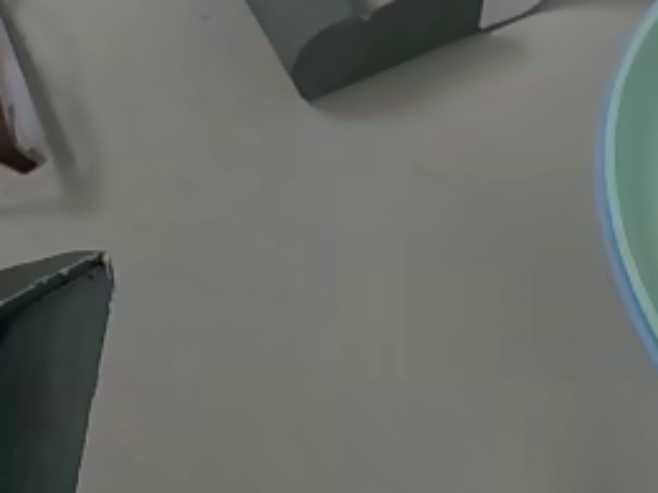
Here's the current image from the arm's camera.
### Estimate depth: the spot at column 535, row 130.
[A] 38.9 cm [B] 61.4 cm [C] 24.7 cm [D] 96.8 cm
C

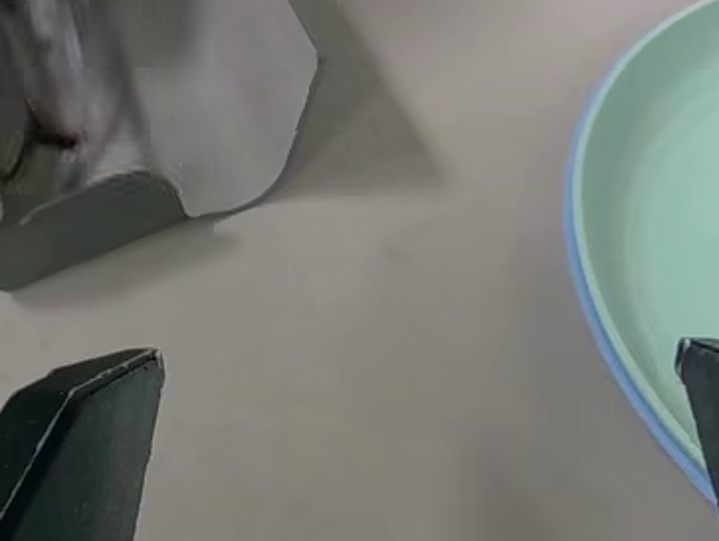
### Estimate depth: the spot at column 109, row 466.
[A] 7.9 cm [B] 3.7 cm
A

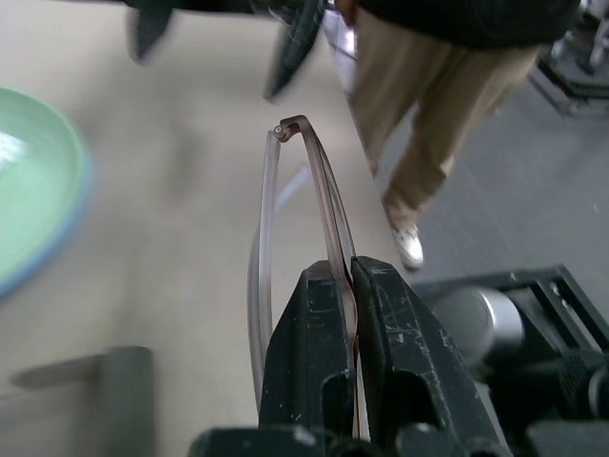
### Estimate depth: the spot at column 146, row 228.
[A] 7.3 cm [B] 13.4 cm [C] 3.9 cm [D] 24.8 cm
D

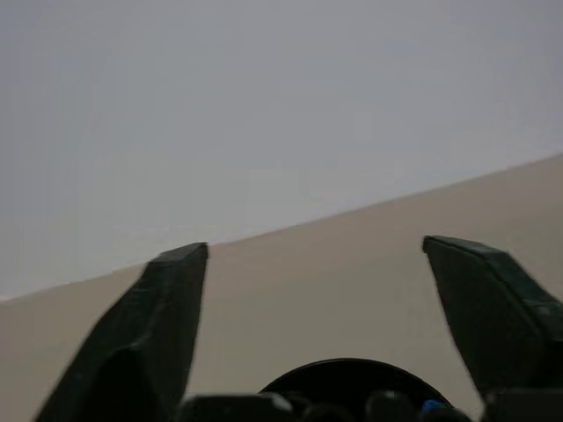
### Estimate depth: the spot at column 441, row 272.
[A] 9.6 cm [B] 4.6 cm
A

